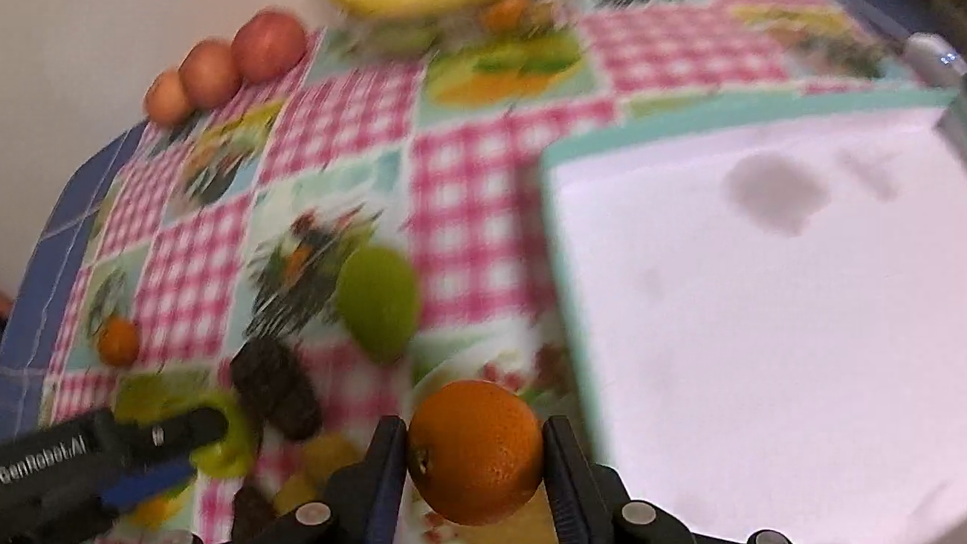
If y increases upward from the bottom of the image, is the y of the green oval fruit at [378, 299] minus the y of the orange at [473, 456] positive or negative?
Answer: positive
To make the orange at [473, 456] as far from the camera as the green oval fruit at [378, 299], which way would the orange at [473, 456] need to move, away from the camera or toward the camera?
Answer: away from the camera
